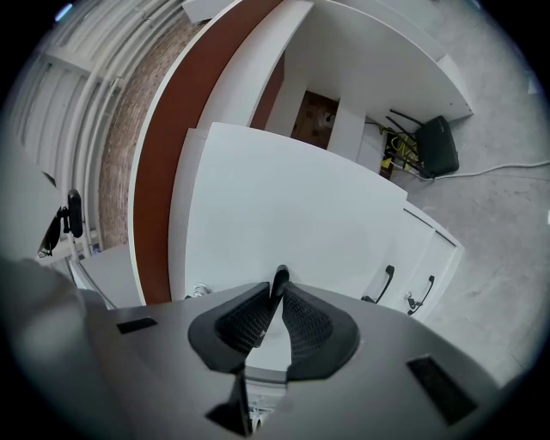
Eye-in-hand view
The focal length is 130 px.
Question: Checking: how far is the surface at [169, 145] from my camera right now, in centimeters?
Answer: 12.1 cm

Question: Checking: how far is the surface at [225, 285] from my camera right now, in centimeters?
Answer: 11.0 cm

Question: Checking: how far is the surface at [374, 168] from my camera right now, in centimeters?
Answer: 56.2 cm

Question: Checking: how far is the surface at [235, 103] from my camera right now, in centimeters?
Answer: 13.3 cm

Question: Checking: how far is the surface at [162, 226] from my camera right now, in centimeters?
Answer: 15.2 cm

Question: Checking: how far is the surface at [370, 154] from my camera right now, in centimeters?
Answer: 54.9 cm

